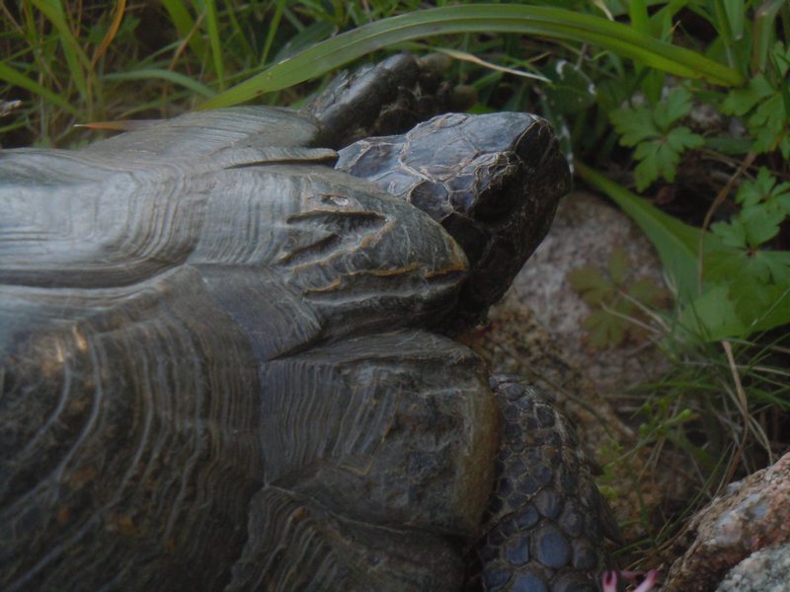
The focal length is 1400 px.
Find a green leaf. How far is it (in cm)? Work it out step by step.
Location: (663, 156)
Edges: (636, 179), (691, 132)
Apparent span = sqrt((691 - 636)**2 + (179 - 132)**2) = 72 px
Actual span ~ 1.8 cm
Depth = focal length * actual span / apparent span = 1400 * 1.8 / 72 = 35.0 cm
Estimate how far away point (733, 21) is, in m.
0.34
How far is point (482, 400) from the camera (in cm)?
26.5
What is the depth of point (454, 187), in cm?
28.2
